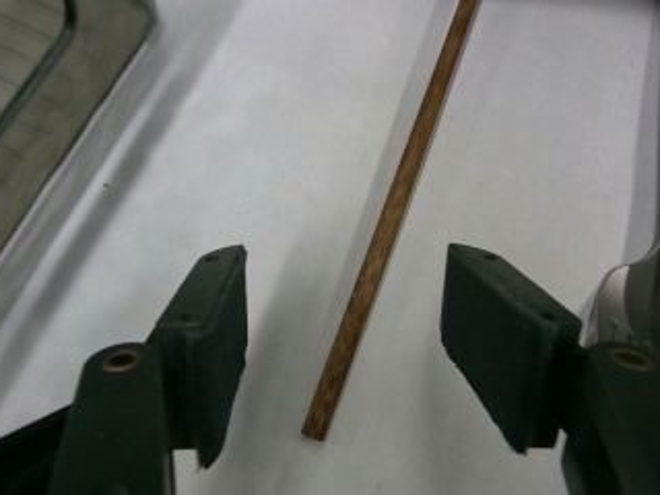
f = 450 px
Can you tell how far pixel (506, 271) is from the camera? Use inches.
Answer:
Its depth is about 3.5 inches.
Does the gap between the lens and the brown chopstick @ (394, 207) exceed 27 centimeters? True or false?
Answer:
false
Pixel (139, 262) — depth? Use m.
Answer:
0.136 meters from the camera.
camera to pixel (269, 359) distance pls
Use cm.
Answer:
Its depth is about 13.3 centimeters.
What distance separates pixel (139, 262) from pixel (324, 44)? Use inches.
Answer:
Close to 4.0 inches.
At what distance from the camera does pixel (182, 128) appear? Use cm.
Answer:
Estimated at 14.8 centimeters.
